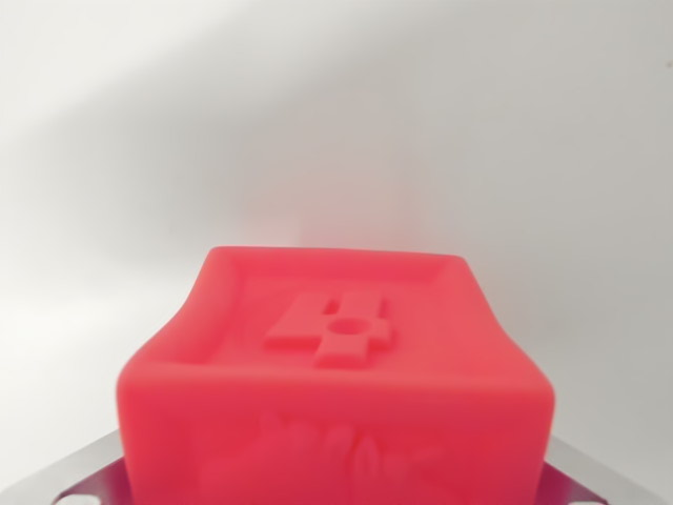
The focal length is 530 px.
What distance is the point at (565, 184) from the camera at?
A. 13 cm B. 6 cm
A
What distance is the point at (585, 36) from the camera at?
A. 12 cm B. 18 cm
A
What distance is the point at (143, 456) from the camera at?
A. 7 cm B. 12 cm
A
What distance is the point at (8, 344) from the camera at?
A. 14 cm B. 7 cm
A
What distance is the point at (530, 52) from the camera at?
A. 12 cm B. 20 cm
A
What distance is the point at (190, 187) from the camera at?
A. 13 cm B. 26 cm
A
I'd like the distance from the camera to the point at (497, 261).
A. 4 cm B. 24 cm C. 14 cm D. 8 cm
C
